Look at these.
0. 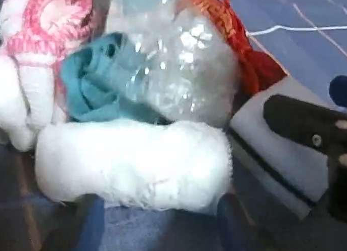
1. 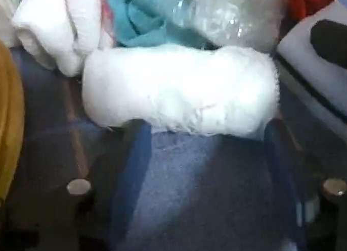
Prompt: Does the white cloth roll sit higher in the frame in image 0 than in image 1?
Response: No

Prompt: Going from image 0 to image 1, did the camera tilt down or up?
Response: Down

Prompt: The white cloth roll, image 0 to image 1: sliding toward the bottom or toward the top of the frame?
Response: Toward the top

